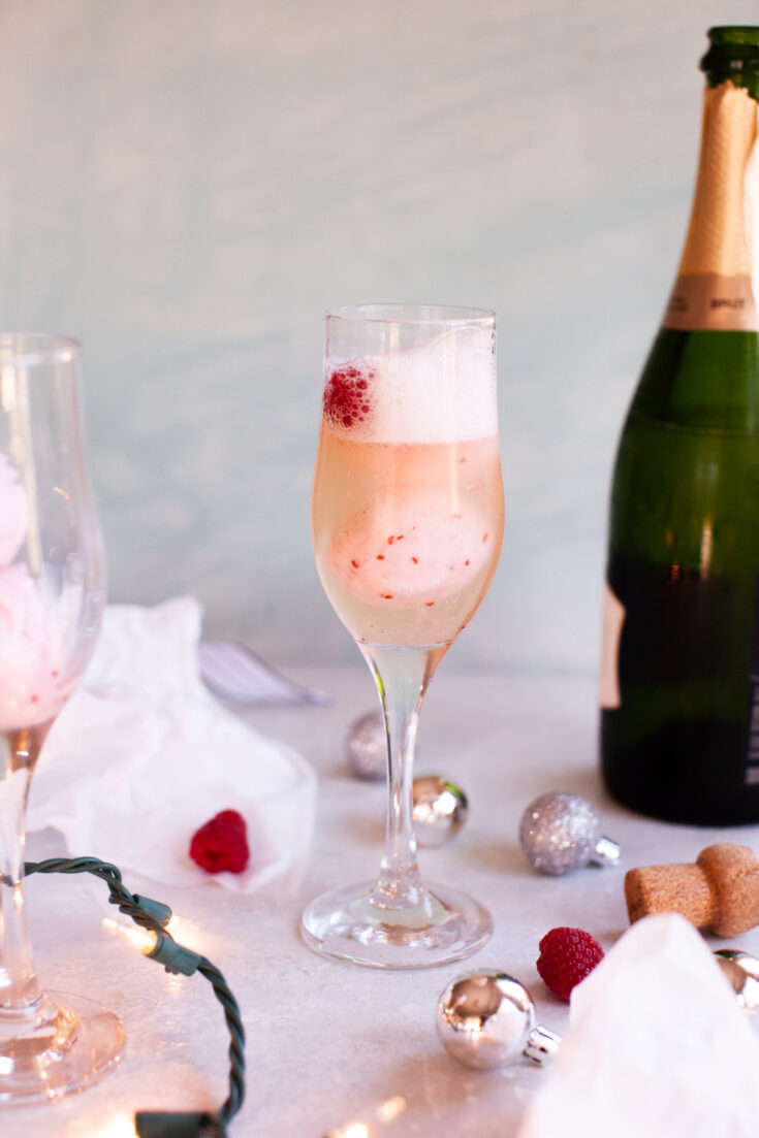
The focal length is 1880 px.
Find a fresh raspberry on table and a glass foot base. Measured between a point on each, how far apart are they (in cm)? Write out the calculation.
Fresh raspberry on table: pixel (568, 958), depth ≈ 55.8 cm
Glass foot base: pixel (394, 928), depth ≈ 60.6 cm
Gap in the image plane ≈ 5.1 cm
Depth gap = 60.6 - 55.8 = 4.8 cm
Distance = √(gap in the image plane² + depth gap²) = √(5.1² + 4.8²) = 7.0 cm
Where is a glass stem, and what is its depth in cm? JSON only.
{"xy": [402, 740], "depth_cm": 61.7}
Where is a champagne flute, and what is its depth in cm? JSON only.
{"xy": [407, 577], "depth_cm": 57.4}
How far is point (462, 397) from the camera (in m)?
0.571
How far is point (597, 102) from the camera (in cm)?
81.9
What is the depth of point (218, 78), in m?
0.835
